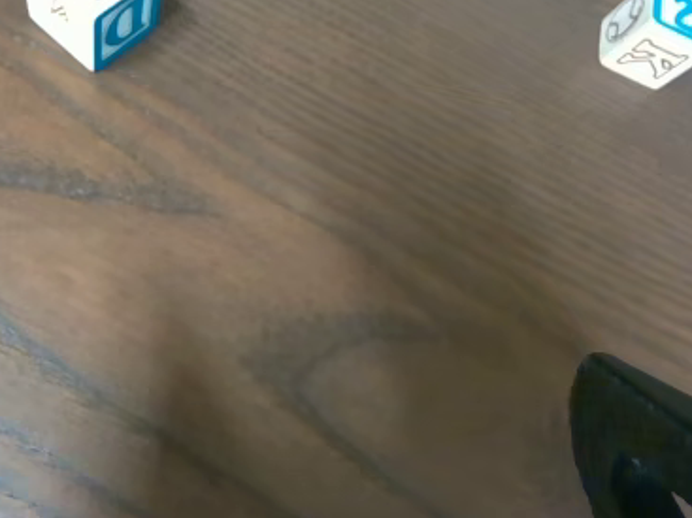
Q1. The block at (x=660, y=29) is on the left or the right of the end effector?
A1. right

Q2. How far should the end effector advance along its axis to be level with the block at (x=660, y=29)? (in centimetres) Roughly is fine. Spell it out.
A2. seventeen centimetres

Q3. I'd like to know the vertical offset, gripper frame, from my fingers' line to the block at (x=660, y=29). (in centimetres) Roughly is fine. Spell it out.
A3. up: three centimetres

